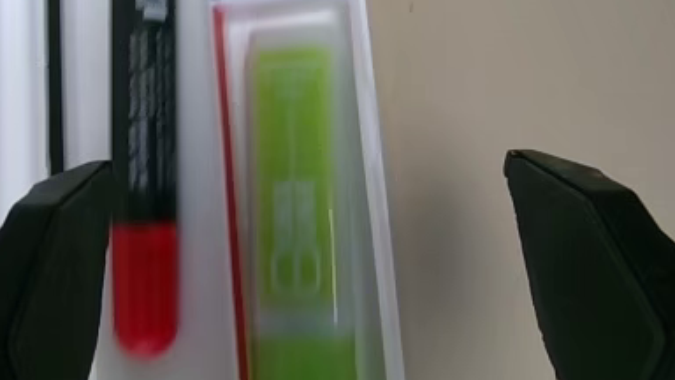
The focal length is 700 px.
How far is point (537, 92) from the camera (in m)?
0.18
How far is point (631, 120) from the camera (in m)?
0.17
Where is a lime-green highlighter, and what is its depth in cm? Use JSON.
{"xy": [301, 345], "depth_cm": 16.6}
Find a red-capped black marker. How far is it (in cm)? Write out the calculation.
Location: (145, 139)
Edges: (112, 123), (175, 122)
Size in the image = sqrt((175 - 112)^2 + (123 - 122)^2) = 63 px
Real size ≈ 1.6 cm
Distance = focal length * real size / size in the image = 700 * 1.6 / 63 = 17.8 cm
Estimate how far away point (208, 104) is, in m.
0.19
